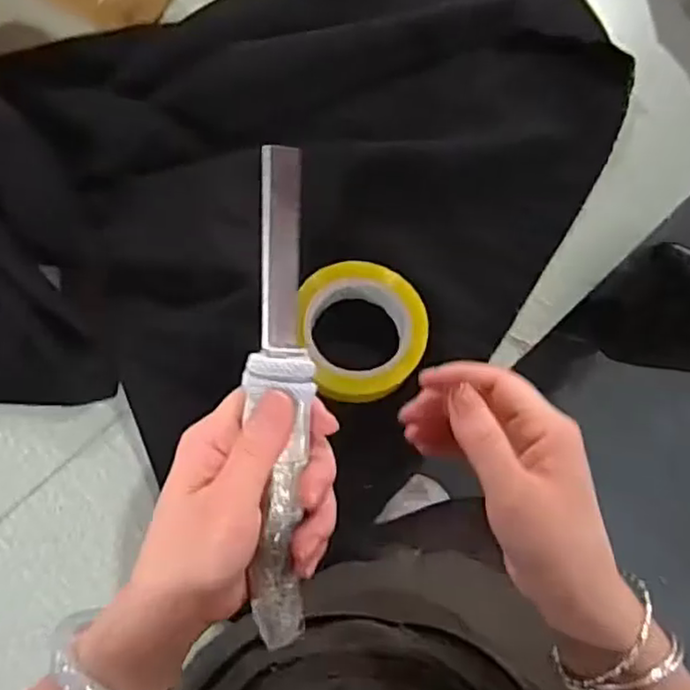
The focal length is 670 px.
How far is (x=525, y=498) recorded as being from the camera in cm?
30.1

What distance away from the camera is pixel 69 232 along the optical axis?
0.528m

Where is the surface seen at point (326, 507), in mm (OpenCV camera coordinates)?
(-8, 74, 307)

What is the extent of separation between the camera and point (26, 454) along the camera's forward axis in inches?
22.10

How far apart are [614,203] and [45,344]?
0.507 m

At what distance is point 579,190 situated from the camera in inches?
23.83

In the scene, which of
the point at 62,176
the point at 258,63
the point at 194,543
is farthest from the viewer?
the point at 258,63

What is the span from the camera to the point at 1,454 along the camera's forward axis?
1.841 feet

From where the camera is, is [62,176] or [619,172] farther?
[619,172]

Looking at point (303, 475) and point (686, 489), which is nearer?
point (303, 475)

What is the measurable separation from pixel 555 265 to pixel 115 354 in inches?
15.27

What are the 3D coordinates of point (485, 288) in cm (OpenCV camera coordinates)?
(12.4, -5.0, 59.0)

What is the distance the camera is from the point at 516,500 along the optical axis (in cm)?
30.1

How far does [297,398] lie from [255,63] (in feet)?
1.293

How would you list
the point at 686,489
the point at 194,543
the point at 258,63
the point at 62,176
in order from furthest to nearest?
the point at 686,489 → the point at 258,63 → the point at 62,176 → the point at 194,543

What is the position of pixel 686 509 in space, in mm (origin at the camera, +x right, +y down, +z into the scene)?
(867, 417, 1703)

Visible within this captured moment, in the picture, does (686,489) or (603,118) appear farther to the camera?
(686,489)

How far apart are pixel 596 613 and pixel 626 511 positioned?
5.566ft

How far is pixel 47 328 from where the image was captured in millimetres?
542

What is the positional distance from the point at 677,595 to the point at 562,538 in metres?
1.690

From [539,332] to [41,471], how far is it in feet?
1.436

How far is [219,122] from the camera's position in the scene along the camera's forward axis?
57.5cm

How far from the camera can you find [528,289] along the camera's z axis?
0.593 metres
